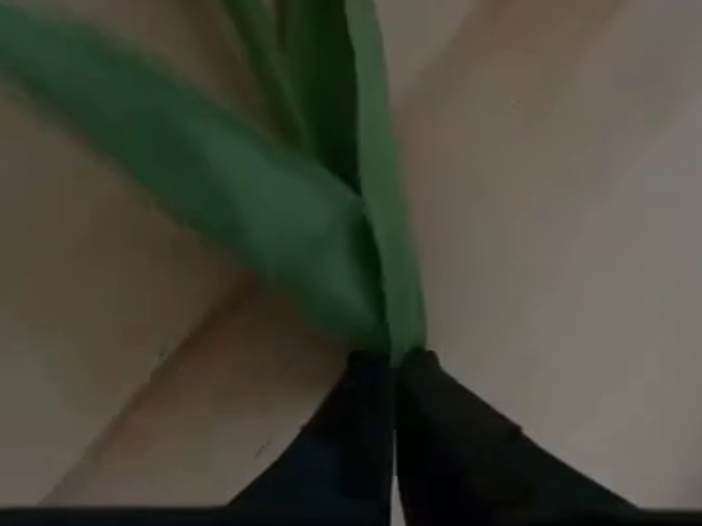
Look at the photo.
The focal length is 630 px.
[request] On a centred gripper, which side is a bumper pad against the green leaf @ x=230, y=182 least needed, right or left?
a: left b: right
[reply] b
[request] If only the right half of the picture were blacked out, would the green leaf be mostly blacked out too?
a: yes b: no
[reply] b
